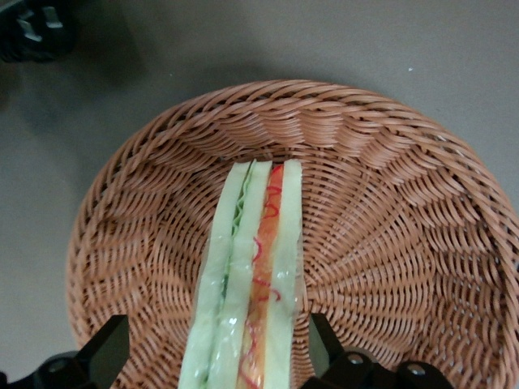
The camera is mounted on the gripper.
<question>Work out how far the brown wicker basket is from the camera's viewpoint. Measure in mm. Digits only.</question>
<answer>223</answer>
